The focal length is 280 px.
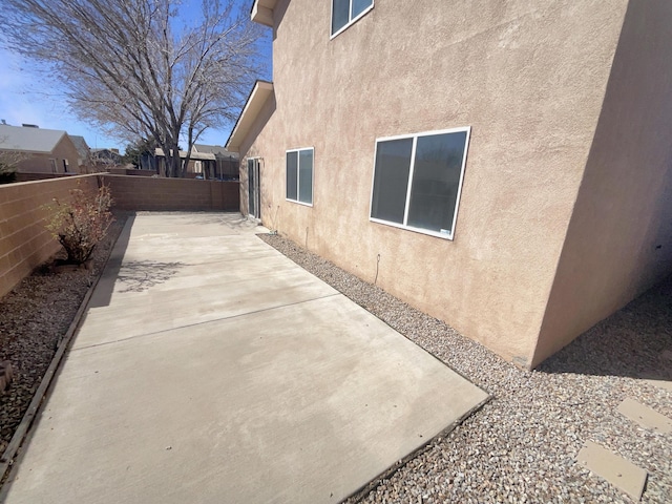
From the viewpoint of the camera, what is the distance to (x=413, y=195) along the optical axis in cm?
388

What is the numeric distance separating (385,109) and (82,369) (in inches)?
189

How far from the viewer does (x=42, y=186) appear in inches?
198

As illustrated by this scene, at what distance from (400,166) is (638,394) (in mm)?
3552

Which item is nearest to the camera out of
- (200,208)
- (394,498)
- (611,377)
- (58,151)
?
(394,498)

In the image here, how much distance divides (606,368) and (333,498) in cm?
322

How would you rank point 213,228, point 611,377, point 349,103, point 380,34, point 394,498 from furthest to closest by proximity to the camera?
point 213,228, point 349,103, point 380,34, point 611,377, point 394,498

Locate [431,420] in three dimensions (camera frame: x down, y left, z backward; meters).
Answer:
(1.36, -0.77, -2.23)

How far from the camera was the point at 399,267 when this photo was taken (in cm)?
426

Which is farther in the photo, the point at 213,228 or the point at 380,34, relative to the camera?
the point at 213,228

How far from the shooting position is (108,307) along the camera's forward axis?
12.1 feet

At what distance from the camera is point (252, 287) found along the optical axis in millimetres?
4637

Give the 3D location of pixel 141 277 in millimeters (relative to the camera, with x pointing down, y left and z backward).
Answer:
(445, 3367, -4754)

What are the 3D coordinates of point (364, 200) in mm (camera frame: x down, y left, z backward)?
(-914, -508, -4836)

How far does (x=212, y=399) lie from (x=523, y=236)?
3.24 meters

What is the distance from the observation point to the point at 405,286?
4195 millimetres

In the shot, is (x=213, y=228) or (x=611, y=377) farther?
(x=213, y=228)

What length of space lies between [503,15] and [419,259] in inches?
109

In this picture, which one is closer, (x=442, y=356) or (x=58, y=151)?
(x=442, y=356)

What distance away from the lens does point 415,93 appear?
373 cm

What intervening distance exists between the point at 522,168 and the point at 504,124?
1.66ft

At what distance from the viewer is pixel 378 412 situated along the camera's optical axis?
7.47 ft

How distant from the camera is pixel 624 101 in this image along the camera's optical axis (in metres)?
2.39
